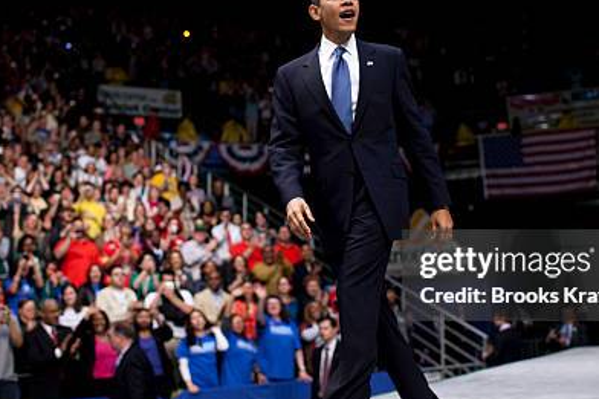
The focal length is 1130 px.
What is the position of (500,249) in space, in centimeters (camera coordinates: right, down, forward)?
(260, 65, 1464)

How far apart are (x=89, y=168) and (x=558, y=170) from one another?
873cm

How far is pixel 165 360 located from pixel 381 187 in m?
6.24

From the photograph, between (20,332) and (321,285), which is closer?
(20,332)

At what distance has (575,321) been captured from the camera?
45.0 ft

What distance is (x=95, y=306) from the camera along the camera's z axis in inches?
407

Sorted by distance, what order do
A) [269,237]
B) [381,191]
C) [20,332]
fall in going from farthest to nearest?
[269,237]
[20,332]
[381,191]

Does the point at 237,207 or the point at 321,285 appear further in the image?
the point at 237,207

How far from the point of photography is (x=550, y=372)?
7.50 m

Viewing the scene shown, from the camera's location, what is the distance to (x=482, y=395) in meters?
6.12

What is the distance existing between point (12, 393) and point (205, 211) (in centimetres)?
583

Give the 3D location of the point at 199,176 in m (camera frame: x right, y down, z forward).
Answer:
(-1.62, -0.37, 18.38)

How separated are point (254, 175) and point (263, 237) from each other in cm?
501

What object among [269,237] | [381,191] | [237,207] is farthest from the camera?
[237,207]

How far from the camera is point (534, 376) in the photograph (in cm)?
719

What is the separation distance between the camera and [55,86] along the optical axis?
18.1m

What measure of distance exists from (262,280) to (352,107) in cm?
896

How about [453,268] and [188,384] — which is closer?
[188,384]

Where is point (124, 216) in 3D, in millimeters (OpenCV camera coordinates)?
(-1988, 190, 12933)

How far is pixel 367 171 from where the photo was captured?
3962mm

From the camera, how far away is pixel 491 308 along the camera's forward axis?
44.9 ft

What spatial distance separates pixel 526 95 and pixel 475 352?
7627 millimetres

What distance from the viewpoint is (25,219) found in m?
12.0
